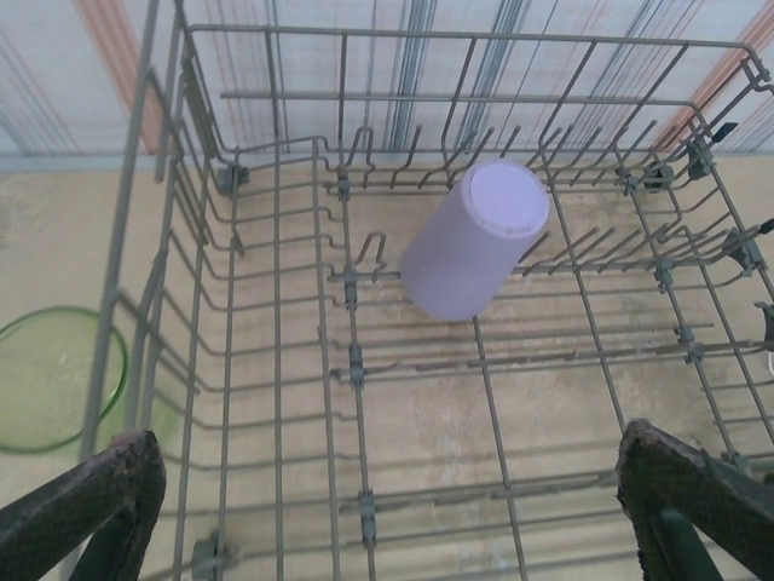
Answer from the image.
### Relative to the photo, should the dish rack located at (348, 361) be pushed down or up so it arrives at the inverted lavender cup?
up

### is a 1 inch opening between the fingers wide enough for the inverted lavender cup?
no

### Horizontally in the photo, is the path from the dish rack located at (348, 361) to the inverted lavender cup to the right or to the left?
right

